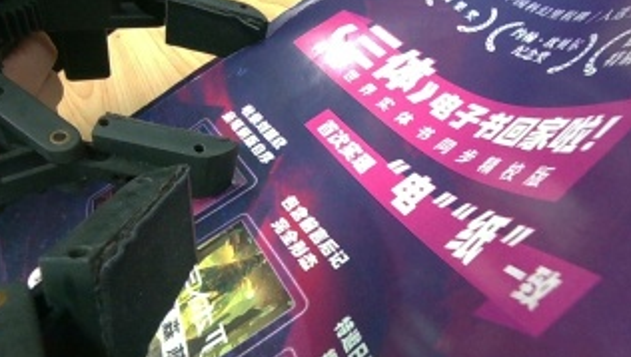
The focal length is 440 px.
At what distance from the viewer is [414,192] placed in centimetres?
12.7

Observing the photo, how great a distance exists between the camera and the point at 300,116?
16.3 centimetres

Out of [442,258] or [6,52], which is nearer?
[442,258]

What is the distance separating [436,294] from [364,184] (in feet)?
0.134

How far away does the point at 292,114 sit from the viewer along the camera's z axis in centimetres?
16.5

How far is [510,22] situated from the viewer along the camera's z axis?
0.464 feet

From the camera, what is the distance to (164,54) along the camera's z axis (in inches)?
10.48

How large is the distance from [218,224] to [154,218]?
7.7 centimetres

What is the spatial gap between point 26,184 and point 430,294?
11.5cm

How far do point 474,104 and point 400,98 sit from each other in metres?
0.025

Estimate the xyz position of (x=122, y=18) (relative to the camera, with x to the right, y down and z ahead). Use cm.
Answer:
(-8.1, -6.8, 18.2)

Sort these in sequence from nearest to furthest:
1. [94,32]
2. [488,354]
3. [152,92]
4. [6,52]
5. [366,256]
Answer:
[488,354] < [366,256] < [6,52] < [94,32] < [152,92]

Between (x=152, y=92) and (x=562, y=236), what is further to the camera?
(x=152, y=92)

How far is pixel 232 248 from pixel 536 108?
10.3 centimetres

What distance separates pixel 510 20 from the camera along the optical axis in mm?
142

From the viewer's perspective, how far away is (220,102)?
0.597 feet

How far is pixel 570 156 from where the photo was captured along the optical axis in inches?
4.42

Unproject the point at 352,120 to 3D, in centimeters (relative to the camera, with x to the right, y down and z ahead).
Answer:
(1.3, -2.0, 15.2)

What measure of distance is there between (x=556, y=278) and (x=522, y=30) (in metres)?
0.082

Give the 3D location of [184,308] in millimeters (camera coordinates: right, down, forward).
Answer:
(-40, 40, 138)

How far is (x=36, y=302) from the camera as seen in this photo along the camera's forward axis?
62 mm

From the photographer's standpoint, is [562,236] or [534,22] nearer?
[562,236]

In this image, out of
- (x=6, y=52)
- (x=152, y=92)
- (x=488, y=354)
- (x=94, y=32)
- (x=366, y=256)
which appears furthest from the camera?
(x=152, y=92)
